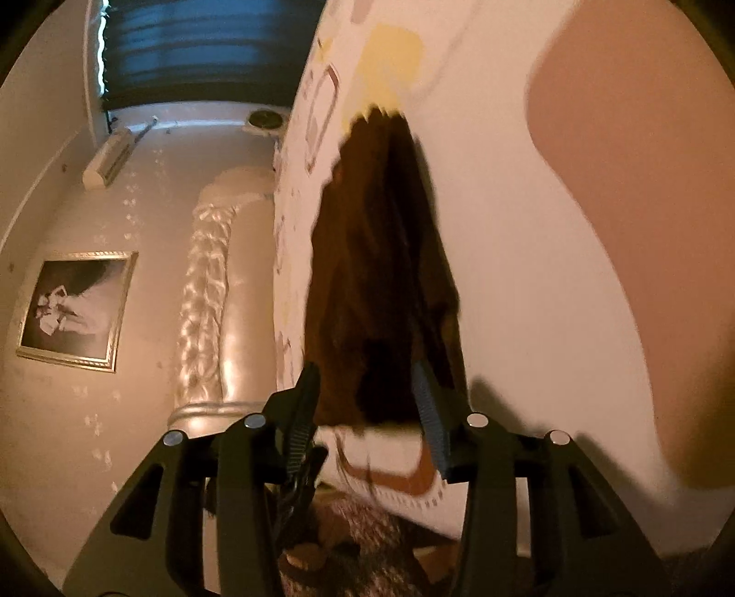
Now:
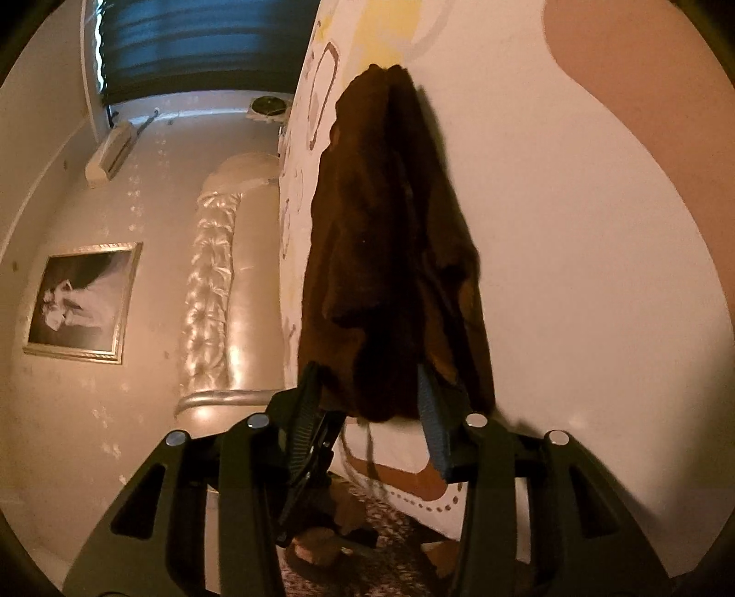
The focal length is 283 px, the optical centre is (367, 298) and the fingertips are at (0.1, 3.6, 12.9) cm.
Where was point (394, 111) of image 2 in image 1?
[393, 160]
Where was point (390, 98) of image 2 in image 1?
[390, 146]
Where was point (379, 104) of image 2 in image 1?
[382, 160]
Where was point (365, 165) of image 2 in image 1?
[369, 219]
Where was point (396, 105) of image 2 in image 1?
[395, 154]
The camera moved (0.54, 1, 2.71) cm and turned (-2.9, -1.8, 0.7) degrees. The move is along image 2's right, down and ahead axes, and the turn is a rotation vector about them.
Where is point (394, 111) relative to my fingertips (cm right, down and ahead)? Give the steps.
In image 1: (393, 160)
Lens distortion: too large to triangulate
Estimated depth ≈ 14.3 cm
Right of the camera ≈ 1.6 cm
Down from the camera ≈ -11.2 cm
Offset = (right, down, depth) - fingertips = (1.6, -11.2, 14.3) - (0.1, 3.6, 12.9) = (1.5, -14.8, 1.4) cm
Is that point where the fingertips would close? no
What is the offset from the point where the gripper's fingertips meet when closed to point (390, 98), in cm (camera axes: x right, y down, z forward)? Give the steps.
In image 1: (390, 146)
Lens distortion: too large to triangulate
Estimated depth ≈ 14.5 cm
Right of the camera ≈ 1.4 cm
Down from the camera ≈ -12.6 cm
Offset = (right, down, depth) - fingertips = (1.4, -12.6, 14.5) - (0.1, 3.6, 12.9) = (1.3, -16.2, 1.6) cm
Is that point where the fingertips would close? no
